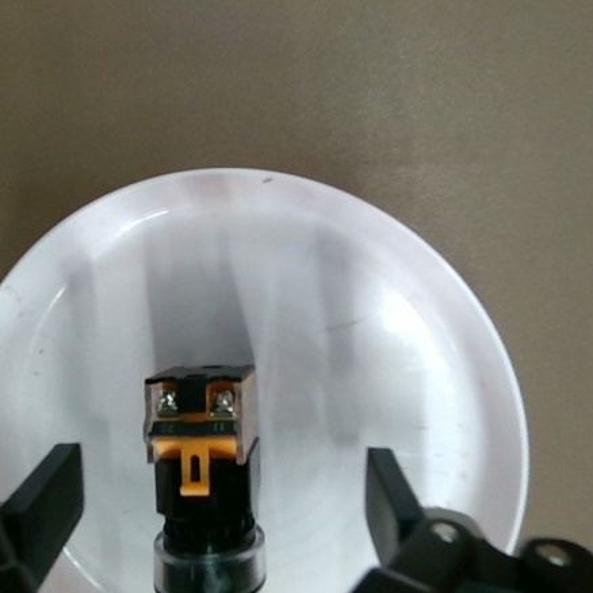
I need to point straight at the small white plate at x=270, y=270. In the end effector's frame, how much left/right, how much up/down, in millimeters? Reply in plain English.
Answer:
The in-plane displacement from the gripper axis to the small white plate at x=270, y=270 amounts to 13 millimeters right and 59 millimeters up.
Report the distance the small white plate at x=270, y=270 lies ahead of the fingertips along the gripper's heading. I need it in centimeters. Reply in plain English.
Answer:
The forward distance from the fingertips along the approach axis to the small white plate at x=270, y=270 is 2.0 centimeters.
